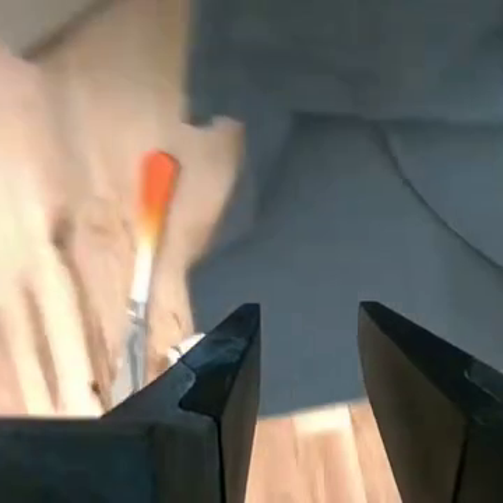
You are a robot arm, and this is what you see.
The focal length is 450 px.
**Is the gripper going to be short of the utensil near (146,243) even after moving 400 mm in the direction it points?**
nope

**What forward advance puts the fingertips level with the towel near (408,238)?**
It's 198 mm.

**What lateral correction lines the TCP up with the towel near (408,238)?**
87 mm right or so.

**Q: lateral offset of the utensil near (146,243) from the end effector's fingertips.**
Roughly 92 mm left for the utensil near (146,243).

